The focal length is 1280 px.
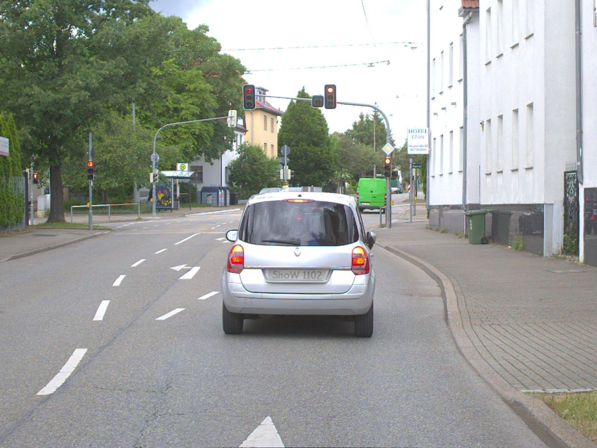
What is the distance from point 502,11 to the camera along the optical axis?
35.2 metres

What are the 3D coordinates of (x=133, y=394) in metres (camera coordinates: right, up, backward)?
(-1.28, -1.31, -9.91)

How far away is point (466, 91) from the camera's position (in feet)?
140

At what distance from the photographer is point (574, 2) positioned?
27962 mm

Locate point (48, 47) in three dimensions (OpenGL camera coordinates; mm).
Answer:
(-11739, 8220, -60014)

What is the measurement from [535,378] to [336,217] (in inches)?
126

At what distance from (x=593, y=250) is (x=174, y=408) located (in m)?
17.2

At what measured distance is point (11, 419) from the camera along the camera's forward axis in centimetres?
869

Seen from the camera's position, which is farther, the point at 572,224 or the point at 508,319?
the point at 572,224

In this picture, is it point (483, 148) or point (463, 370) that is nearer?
point (463, 370)

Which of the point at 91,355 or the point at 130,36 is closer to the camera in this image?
the point at 91,355

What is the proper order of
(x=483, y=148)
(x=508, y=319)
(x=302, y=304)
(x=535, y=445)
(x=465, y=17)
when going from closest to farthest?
1. (x=535, y=445)
2. (x=302, y=304)
3. (x=508, y=319)
4. (x=483, y=148)
5. (x=465, y=17)

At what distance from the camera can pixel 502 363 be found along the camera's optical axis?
1198cm

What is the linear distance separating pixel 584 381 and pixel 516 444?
106 inches

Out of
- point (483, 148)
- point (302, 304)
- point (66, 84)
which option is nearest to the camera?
point (302, 304)

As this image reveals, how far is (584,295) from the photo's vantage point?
1837cm

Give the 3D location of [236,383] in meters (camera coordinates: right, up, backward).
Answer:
(-0.51, -1.30, -10.48)

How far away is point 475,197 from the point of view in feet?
131

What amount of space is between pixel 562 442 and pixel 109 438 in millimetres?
2813

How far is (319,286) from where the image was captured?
1305 centimetres

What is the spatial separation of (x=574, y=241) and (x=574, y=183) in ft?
4.95

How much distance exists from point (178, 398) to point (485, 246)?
81.6 feet

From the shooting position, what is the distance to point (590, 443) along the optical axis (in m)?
7.70
